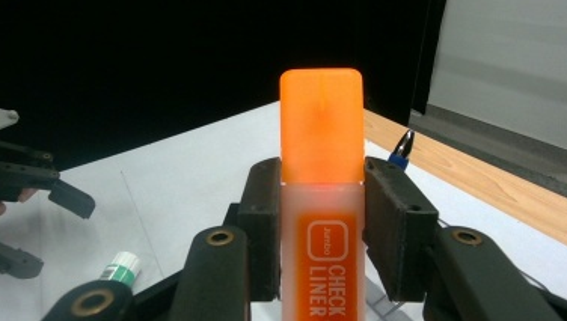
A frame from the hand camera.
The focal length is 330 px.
Looking through the camera, the highlighter at (321, 213) is about 91 millimeters away.
Looking through the camera, the spot at (447, 208) is about 328 millimeters away.
Looking through the camera, the spot at (475, 300) is about 51 millimeters away.
